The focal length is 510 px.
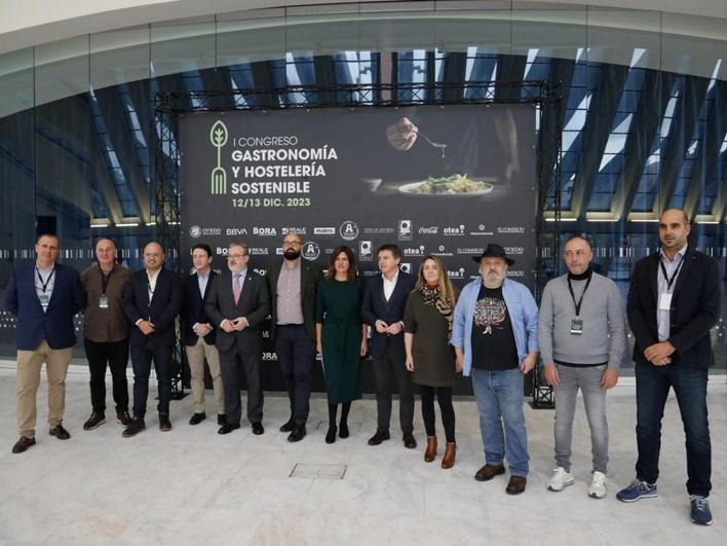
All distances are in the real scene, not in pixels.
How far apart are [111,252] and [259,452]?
2144 millimetres

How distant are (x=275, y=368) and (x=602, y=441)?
3237mm

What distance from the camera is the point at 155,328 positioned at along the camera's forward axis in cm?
427

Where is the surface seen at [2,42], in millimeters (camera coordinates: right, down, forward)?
(-4612, -2939, 6494)

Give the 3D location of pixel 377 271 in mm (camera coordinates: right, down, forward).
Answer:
(140, -10, 5210)

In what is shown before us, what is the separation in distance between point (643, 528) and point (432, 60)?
5.41 m

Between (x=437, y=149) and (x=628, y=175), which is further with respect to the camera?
(x=628, y=175)

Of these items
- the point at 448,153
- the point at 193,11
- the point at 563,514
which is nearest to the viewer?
the point at 563,514

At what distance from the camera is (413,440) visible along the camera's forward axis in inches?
158

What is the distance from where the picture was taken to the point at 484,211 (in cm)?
509

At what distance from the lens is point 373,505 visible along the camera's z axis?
10.00 ft

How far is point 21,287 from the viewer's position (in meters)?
4.01

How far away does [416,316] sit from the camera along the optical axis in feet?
12.0

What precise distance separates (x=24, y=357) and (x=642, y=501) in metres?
4.48

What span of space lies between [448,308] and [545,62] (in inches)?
165

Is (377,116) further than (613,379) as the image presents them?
Yes

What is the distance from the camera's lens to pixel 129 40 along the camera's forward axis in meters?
6.68

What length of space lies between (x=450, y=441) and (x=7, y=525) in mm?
2721

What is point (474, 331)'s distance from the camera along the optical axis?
129 inches

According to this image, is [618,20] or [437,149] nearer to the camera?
[437,149]

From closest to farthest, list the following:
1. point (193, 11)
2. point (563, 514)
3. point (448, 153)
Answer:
point (563, 514)
point (448, 153)
point (193, 11)

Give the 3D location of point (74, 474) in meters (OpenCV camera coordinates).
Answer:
(-1.97, 1.37, 3.47)

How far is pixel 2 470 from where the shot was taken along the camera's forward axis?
140 inches
